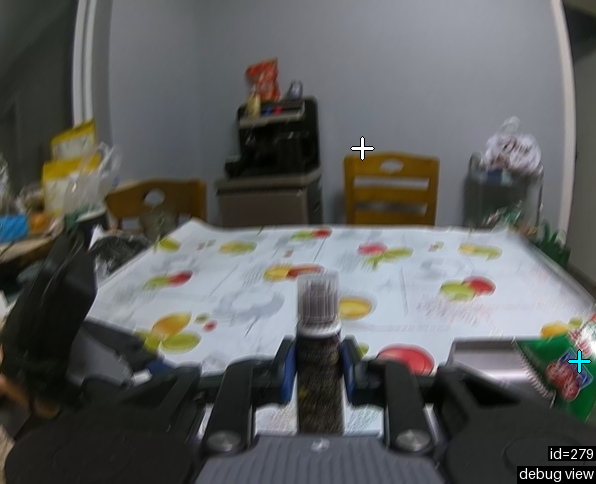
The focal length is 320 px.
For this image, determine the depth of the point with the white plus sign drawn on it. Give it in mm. 1509
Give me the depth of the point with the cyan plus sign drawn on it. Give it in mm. 158
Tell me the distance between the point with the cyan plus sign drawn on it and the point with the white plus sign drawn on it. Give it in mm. 1463
